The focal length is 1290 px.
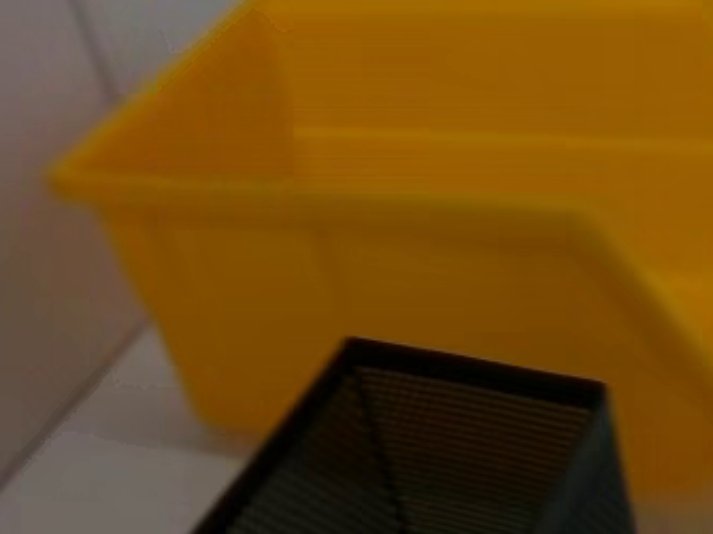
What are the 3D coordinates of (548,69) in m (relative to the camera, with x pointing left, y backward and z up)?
(-0.068, -0.456, 0.071)

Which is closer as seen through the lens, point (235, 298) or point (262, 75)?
point (235, 298)

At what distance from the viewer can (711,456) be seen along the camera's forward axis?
0.36m

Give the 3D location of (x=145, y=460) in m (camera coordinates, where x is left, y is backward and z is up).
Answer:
(0.076, -0.479, -0.070)

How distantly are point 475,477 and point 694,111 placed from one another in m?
0.19

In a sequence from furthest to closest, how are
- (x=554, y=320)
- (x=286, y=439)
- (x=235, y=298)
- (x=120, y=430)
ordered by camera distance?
(x=120, y=430) > (x=235, y=298) > (x=554, y=320) > (x=286, y=439)

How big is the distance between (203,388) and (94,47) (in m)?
0.14

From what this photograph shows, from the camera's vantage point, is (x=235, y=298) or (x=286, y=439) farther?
(x=235, y=298)

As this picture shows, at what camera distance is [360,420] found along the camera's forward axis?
329 millimetres

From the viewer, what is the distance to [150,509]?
0.46 m

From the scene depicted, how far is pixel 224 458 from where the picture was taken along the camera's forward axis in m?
0.47

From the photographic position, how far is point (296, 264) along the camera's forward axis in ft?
1.29

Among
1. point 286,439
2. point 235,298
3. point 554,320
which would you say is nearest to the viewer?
point 286,439

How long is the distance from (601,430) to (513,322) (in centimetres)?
8.6

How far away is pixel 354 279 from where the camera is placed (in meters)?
0.39

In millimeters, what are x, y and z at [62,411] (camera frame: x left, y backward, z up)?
(112, -510, -55)

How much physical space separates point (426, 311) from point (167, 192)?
8.6cm

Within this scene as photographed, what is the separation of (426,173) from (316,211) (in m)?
0.14

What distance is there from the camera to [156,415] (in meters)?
0.50

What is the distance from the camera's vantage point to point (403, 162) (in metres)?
0.51

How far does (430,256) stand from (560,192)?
0.437ft

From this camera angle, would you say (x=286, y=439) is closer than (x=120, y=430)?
Yes

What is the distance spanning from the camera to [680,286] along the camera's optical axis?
480mm
